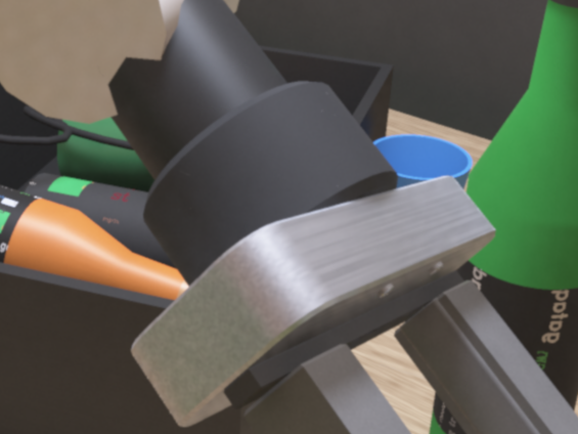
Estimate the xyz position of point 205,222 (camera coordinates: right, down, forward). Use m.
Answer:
(-0.023, 0.002, 0.290)

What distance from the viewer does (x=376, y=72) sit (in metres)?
0.863

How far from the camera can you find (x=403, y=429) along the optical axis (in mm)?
267

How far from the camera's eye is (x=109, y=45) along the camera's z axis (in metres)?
0.308

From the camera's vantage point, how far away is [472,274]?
53.6 centimetres

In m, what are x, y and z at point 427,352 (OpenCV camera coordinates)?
(0.044, 0.043, 0.335)

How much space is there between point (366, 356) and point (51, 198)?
0.827ft

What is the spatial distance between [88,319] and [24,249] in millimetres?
65

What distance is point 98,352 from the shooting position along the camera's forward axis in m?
0.561

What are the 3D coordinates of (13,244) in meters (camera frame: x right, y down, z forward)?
(-0.156, 0.015, 0.586)

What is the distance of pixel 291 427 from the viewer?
0.853 feet

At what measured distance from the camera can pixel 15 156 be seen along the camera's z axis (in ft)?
2.853

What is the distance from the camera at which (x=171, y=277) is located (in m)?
0.595

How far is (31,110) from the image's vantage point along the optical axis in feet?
2.577

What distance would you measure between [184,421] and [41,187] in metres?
0.520
